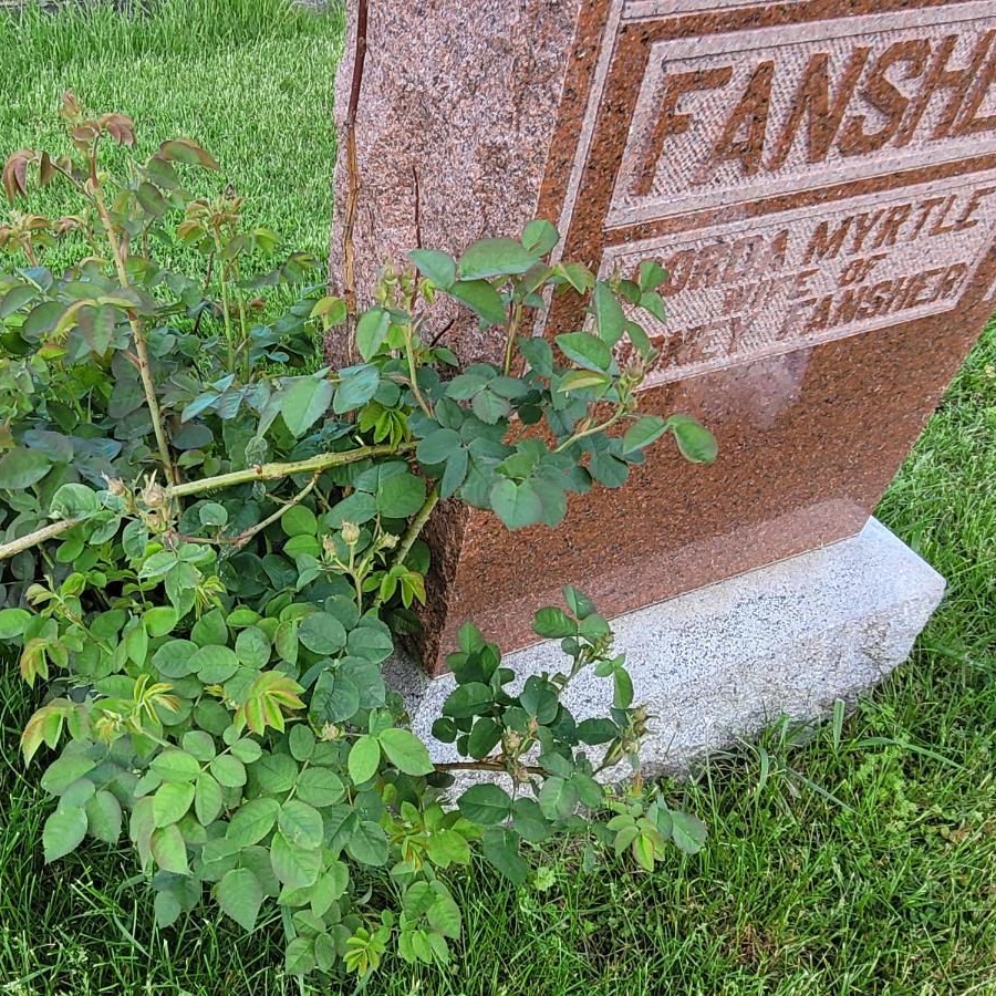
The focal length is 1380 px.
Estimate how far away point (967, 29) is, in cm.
159.2
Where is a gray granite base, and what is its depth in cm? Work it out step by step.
Pixel: (742, 650)
Edges: (419, 733), (941, 593)
Apparent size = sqrt((941 - 419)**2 + (733 - 593)**2) = 540 px
Real size ~ 79.9 cm
Distance from the camera = focal length * real size / apparent size = 1380 * 79.9 / 540 = 204.2 cm
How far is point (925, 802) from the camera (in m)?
1.980
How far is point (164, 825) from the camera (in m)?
1.396
